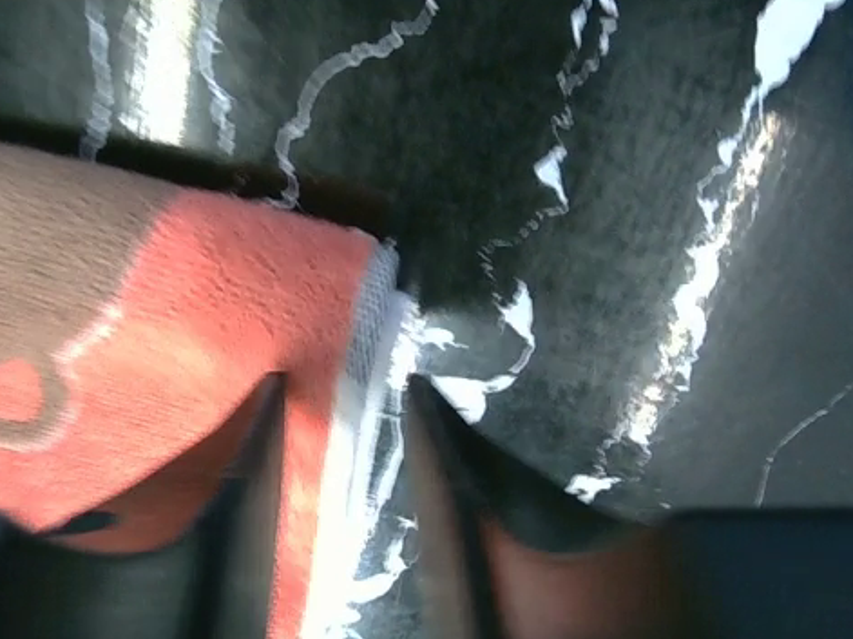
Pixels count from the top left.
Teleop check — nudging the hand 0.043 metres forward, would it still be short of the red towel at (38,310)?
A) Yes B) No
B)

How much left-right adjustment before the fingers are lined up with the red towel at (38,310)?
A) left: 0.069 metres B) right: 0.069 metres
A)

